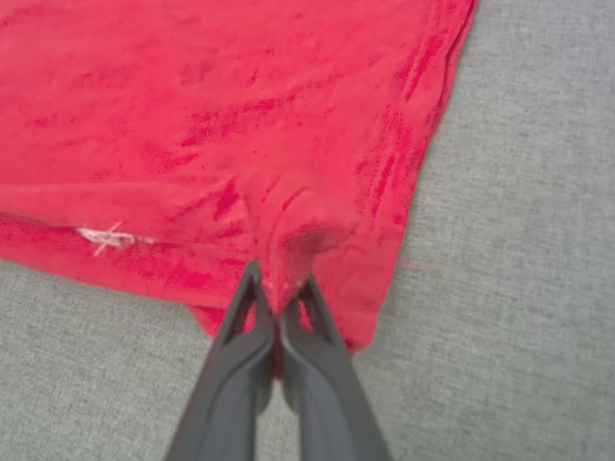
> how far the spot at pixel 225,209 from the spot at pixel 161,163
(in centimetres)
4.5
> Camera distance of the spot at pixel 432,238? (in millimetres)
179
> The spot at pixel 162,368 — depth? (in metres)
0.173
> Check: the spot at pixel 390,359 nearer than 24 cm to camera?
Yes.
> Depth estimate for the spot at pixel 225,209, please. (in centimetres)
18.3
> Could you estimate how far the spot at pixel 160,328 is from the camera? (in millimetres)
179
